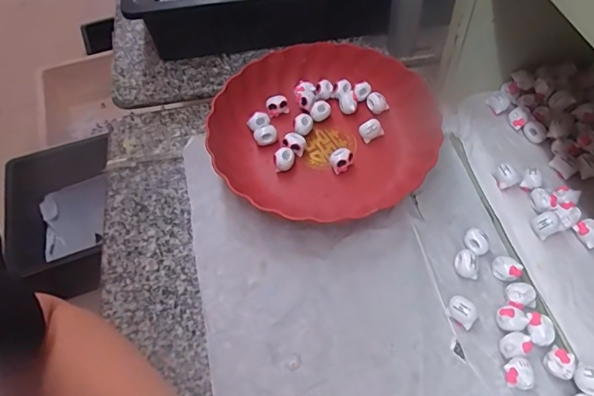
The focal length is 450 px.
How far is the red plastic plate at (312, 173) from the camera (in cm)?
50.8
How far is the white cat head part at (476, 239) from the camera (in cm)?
44.1
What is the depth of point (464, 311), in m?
0.394
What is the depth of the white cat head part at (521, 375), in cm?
36.9
